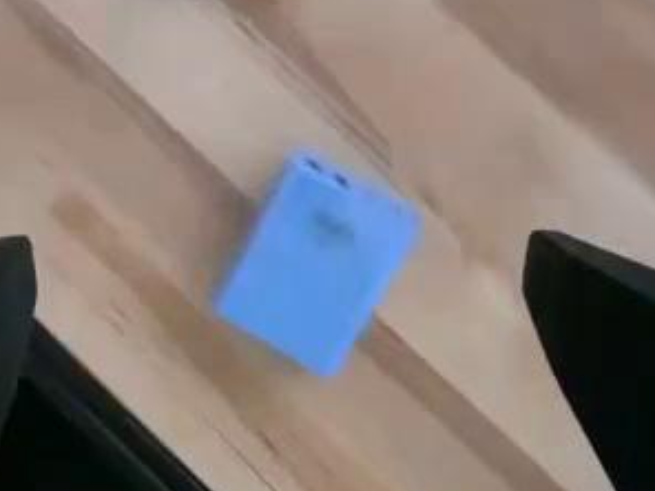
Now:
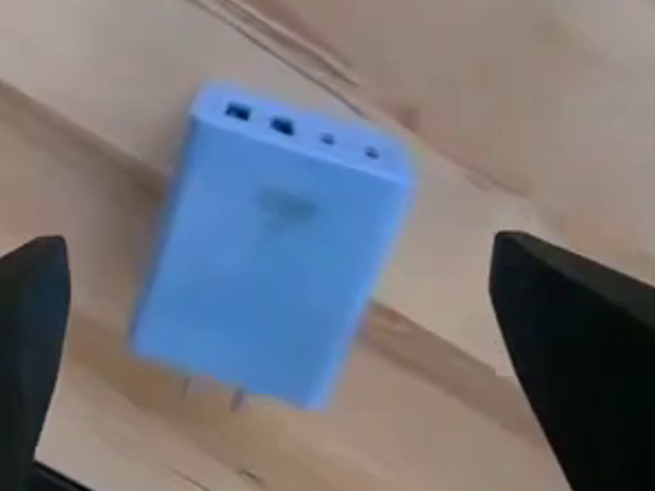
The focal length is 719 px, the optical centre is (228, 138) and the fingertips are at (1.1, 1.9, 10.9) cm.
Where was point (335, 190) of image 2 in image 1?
[366, 229]
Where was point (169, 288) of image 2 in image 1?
[246, 276]
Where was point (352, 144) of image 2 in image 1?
[385, 201]
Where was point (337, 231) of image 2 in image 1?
[361, 257]
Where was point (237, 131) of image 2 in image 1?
[312, 175]
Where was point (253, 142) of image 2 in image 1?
[321, 184]
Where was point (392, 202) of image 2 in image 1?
[401, 245]
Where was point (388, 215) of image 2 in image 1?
[396, 253]
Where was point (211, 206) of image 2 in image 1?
[284, 224]
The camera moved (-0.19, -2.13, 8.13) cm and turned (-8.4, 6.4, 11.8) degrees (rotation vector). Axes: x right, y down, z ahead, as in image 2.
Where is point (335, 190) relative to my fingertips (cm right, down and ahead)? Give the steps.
In image 1: (366, 229)
Lens distortion: small
With the camera's turn undone = (366, 229) rotated by (8.4, -6.4, -11.8) degrees = (289, 102)
Disparity in y = 102 - 190 = -88 px
Pixels from centre = 102 - 138 = -36 px
Depth = (focal length * move down - pixels from centre * move ahead) / disparity = (719 * (-2.13) - (-36) * 8.13) / (-88) = (-1531.47 - (-292.68)) / (-88) = -1238.79 / (-88) = 14.1 cm
Right of the camera = (x - centre x) * depth / focal length = (335 - 228) * 14.1 / 719 = 2.1 cm
Down from the camera = (y - centre y) * depth / focal length = (190 - 138) * 14.1 / 719 = 1.0 cm
From the fingertips = (right, down, depth) - fingertips = (2.1, 1.0, 14.1) - (1.1, 1.9, 10.9) = (1.0, -0.9, 3.2) cm
Is that point where the fingertips would close? no
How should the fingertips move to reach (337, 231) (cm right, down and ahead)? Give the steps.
In image 1: (361, 257)
Lens distortion: small
With the camera's turn undone = (361, 257) rotated by (8.4, -6.4, -11.8) degrees = (289, 129)
Disparity in y = 129 - 231 = -102 px
Pixels from centre = 129 - 138 = -9 px
Depth = (focal length * move down - pixels from centre * move ahead) / disparity = (719 * (-2.13) - (-9) * 8.13) / (-102) = (-1531.47 - (-73.17)) / (-102) = -1458.3 / (-102) = 14.3 cm
Right of the camera = (x - centre x) * depth / focal length = (337 - 228) * 14.3 / 719 = 2.2 cm
Down from the camera = (y - centre y) * depth / focal length = (231 - 138) * 14.3 / 719 = 1.8 cm
From the fingertips = (right, down, depth) - fingertips = (2.2, 1.8, 14.3) - (1.1, 1.9, 10.9) = (1.1, -0.1, 3.4) cm
Is that point where the fingertips would close? no
